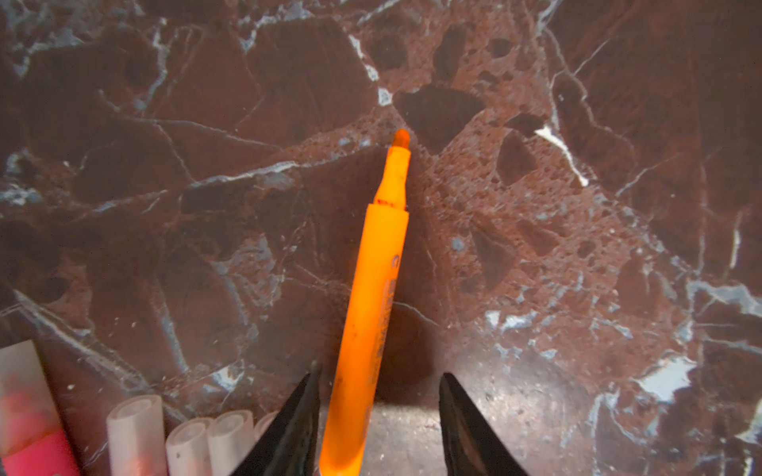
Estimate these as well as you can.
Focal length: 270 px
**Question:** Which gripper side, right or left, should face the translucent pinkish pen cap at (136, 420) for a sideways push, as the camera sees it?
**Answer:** left

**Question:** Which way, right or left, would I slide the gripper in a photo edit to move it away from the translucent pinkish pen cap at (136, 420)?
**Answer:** right

